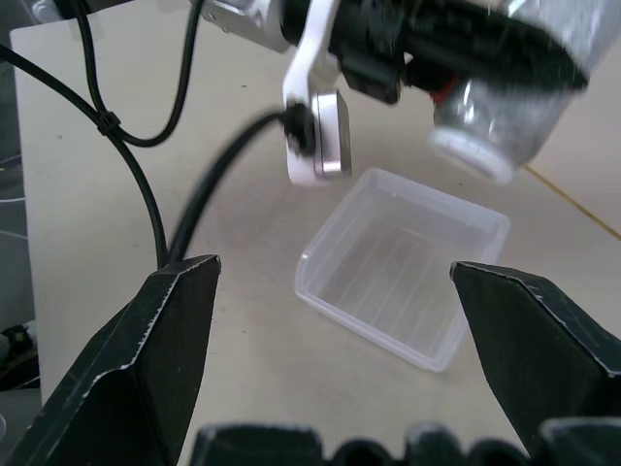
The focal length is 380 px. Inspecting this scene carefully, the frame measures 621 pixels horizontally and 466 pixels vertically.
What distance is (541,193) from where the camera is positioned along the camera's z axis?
308 millimetres

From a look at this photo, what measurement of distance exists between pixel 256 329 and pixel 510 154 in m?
0.181

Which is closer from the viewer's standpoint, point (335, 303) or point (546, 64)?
point (546, 64)

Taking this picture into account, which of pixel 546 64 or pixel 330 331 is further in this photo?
pixel 330 331

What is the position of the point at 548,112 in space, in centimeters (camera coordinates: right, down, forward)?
(10.2, -5.1, 15.9)

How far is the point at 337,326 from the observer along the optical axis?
0.837 feet

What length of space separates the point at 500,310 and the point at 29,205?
0.391 m

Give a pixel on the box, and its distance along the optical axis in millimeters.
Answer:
[403,267], 278 millimeters

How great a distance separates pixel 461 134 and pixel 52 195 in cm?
34.9

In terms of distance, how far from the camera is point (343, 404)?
0.225m

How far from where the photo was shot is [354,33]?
16.9cm

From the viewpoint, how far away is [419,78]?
0.594 ft

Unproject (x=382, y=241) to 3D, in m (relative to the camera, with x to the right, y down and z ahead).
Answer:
(0.059, 0.006, 0.293)

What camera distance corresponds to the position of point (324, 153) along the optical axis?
6.93 inches

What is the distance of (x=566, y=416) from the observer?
64 millimetres

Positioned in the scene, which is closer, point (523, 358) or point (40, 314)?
point (523, 358)

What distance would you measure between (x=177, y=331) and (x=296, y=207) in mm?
249

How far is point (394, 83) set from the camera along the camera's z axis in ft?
0.581
